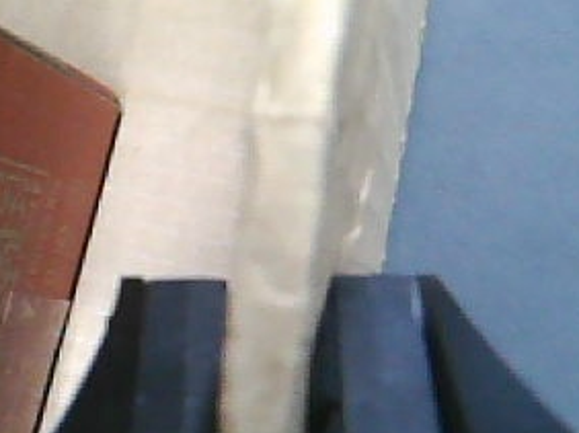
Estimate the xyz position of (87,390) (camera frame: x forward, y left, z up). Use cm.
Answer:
(9.9, 1.9, -1.6)

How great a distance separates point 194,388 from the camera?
0.314 ft

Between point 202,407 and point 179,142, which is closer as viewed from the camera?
point 202,407

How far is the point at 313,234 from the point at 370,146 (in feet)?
0.14

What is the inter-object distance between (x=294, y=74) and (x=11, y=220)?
0.16 m

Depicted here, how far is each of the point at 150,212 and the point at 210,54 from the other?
0.05 m

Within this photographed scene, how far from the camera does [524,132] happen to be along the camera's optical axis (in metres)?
0.56

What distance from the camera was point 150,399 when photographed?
3.71 inches

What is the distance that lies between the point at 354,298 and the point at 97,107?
175 mm

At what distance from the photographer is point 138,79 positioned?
28.4 centimetres

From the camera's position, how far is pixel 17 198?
0.24 meters

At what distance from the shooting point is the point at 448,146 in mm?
515

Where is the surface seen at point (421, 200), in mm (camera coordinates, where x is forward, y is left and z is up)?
(491, -64, 8)

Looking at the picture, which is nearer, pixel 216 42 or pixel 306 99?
pixel 306 99

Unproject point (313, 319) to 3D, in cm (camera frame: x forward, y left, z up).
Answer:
(9.9, -0.2, -1.0)

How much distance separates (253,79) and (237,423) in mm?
215

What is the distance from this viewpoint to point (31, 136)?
0.24 metres

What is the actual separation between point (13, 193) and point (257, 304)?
0.508ft

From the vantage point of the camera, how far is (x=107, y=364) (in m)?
0.10

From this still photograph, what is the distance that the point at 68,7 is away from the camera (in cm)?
28.4

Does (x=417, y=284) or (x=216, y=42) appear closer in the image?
(x=417, y=284)
